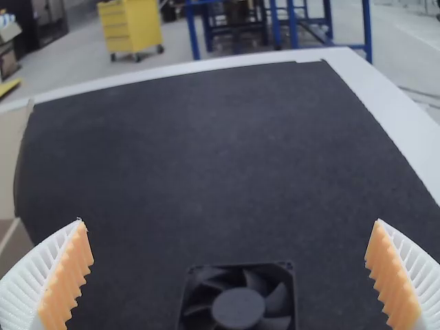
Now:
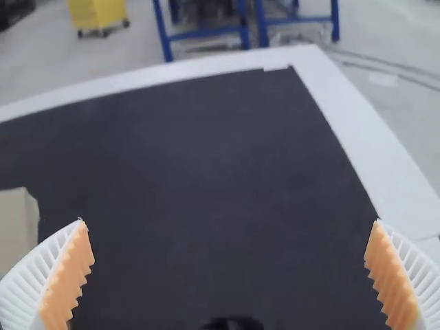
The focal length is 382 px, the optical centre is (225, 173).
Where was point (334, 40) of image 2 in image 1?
hidden
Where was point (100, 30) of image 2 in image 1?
[134, 54]
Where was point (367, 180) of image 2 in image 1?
[406, 148]
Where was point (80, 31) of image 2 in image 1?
[113, 54]
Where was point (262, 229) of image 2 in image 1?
[291, 187]
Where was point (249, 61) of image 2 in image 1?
[281, 57]
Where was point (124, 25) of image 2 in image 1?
[158, 52]
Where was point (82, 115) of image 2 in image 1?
[106, 98]
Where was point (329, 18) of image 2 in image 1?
[362, 47]
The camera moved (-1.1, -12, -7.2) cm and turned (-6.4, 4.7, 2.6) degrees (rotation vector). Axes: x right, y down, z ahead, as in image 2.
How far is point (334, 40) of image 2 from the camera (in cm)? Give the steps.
Same point in image 1: hidden, so can't triangulate
Depth by eye ≈ 309.4 cm
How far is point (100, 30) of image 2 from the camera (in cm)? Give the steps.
Same point in image 1: (134, 54)
Lens distortion: too large to triangulate
Depth by eye ≈ 398.1 cm
